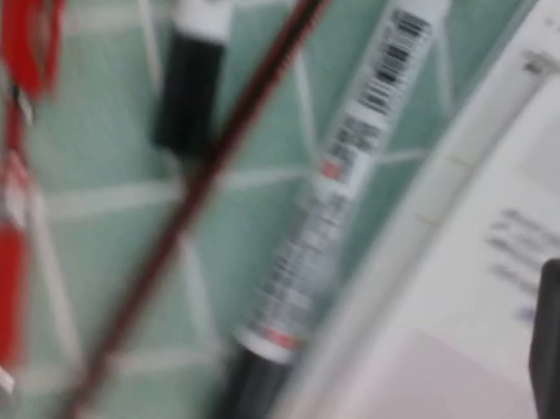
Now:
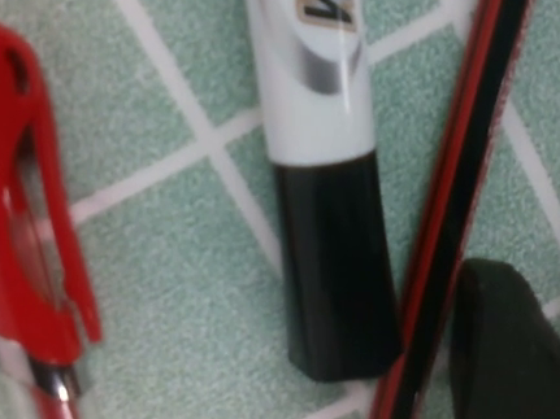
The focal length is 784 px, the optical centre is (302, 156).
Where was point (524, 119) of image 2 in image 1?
[305, 63]
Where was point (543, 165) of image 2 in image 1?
[307, 90]
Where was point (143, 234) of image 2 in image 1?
[91, 46]
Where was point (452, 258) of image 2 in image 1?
[245, 118]
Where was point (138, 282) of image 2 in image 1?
[78, 71]
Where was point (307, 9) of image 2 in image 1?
out of view
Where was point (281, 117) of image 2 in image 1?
[184, 4]
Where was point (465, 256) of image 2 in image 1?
[254, 124]
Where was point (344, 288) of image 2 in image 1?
[184, 102]
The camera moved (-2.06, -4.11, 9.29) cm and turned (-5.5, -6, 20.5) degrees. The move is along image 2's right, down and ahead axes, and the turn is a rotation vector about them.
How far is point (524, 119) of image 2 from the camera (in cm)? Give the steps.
In image 1: (305, 63)
Lens distortion: small
With the camera's turn undone = (305, 63) rotated by (5.5, 6, -20.5) degrees = (339, -23)
Shift in x = 339 − 524 = -185 px
Pixels from centre = 339 − 302 = 37 px
Depth = (focal length × move right − pixels from centre × move ahead) ÷ shift = (784 × (-2.06) − 37 × 9.29) ÷ (-185) = (-1615.04 − 343.73) ÷ (-185) = -1958.77 ÷ (-185) = 10.6 cm
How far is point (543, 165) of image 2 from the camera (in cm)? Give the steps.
In image 1: (307, 90)
Lens distortion: small
With the camera's turn undone = (307, 90) rotated by (5.5, 6, -20.5) degrees = (351, 2)
Shift in x = 351 − 543 = -192 px
Pixels from centre = 351 − 302 = 49 px
Depth = (focal length × move right − pixels from centre × move ahead) ÷ shift = (784 × (-2.06) − 49 × 9.29) ÷ (-192) = (-1615.04 − 455.21) ÷ (-192) = -2070.25 ÷ (-192) = 10.8 cm
